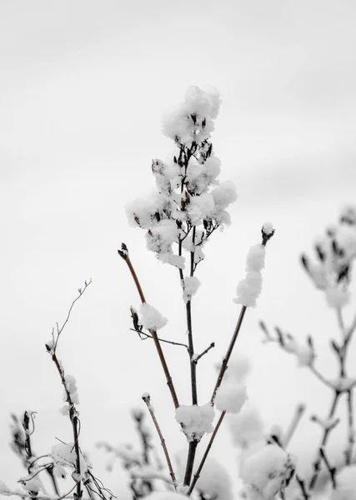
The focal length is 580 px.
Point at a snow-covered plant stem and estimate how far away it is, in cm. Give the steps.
Location: (225, 366)
Edge pixels: (190, 493), (265, 228)
Size in pixels = √((265 - 190)² + (493 - 228)²) = 275 px
Actual size ≈ 21.6 cm
Depth = focal length × actual size / size in pixels = 580 × 21.6 / 275 = 45.6 cm
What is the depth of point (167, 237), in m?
0.462
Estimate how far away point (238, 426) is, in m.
0.516
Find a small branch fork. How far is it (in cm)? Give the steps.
Location: (152, 332)
Edge pixels: (122, 243), (178, 407)
Size in pixels = √((178 - 122)² + (407 - 243)²) = 173 px
Actual size ≈ 13.2 cm
Depth = focal length × actual size / size in pixels = 580 × 13.2 / 173 = 44.3 cm
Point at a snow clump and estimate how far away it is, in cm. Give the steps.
Location: (252, 277)
Edge pixels: (245, 306), (260, 244)
Size in pixels = √((260 - 245)² + (306 - 244)²) = 64 px
Actual size ≈ 5.2 cm
Depth = focal length × actual size / size in pixels = 580 × 5.2 / 64 = 47.1 cm
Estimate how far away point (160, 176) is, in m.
0.474
